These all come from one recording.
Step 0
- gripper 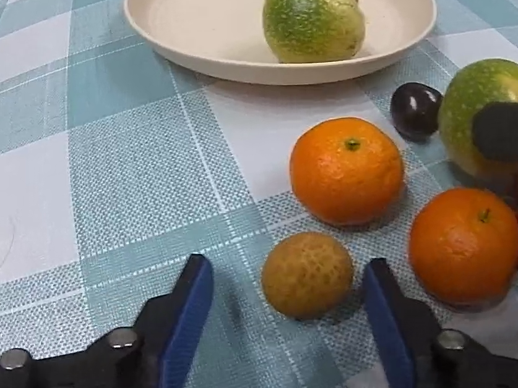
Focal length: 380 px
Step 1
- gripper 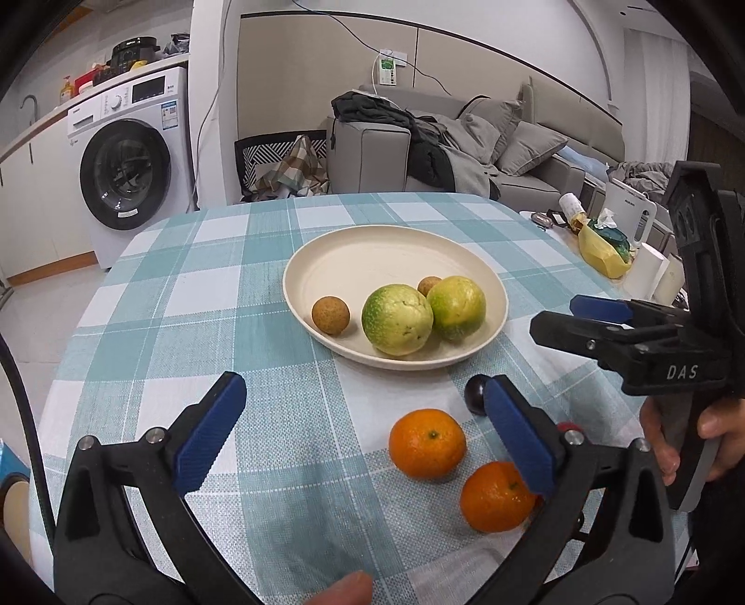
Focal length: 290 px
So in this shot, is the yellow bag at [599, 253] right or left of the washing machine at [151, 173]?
Right.
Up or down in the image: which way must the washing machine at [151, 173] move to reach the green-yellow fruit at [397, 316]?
Down.
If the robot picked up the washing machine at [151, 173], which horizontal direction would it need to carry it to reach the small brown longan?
Right.
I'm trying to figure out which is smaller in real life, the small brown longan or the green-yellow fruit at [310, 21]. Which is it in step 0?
The small brown longan.
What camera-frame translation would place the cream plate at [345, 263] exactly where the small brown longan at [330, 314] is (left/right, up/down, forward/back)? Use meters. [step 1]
0.006 m to the left, then 0.054 m down, then 0.107 m back.
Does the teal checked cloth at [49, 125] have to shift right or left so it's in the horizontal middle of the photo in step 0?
Right.
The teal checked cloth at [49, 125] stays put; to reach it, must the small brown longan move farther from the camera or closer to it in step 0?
Farther.
